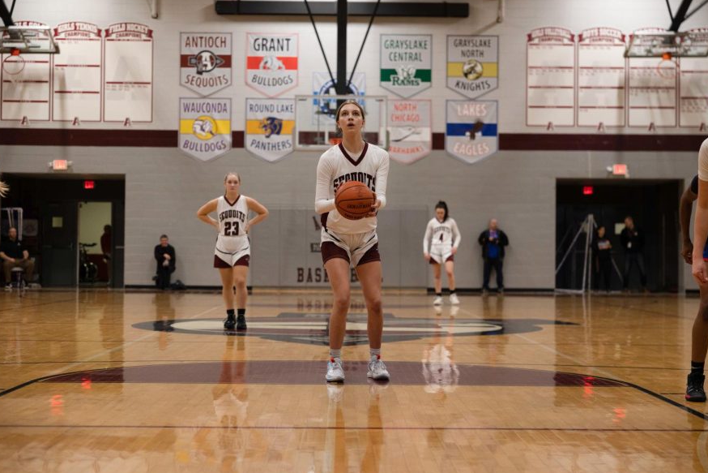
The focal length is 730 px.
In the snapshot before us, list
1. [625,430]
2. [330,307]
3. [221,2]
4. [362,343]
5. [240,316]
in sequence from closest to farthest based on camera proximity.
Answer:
[625,430]
[362,343]
[240,316]
[330,307]
[221,2]

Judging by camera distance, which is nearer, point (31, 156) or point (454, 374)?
point (454, 374)

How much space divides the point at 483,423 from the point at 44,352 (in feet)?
13.6

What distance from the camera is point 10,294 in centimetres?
1596

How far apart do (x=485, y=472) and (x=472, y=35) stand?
17391mm

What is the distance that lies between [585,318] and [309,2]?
460 inches

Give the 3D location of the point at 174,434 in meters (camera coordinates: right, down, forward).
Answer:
(-0.81, 0.89, 3.29)

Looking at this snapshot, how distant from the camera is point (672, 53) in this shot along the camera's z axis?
57.1 feet

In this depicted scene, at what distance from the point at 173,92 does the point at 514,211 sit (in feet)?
30.6

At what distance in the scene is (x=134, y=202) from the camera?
61.7 feet

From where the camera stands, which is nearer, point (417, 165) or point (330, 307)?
point (330, 307)

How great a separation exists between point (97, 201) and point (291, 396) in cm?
1817

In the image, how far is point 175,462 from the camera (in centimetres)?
285

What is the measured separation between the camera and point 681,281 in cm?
1920

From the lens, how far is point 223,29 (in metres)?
18.8

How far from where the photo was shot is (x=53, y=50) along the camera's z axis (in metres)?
17.5

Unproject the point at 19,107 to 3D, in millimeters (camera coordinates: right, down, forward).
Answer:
(-8530, -3280, 18594)

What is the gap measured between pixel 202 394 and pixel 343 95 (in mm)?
12655

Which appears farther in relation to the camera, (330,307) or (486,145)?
(486,145)

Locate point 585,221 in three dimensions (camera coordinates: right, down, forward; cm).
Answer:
(656, -44, 2071)

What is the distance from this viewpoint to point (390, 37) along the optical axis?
18813mm

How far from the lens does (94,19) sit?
18664 mm

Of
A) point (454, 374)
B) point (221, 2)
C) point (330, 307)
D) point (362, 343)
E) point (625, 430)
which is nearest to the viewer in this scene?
point (625, 430)
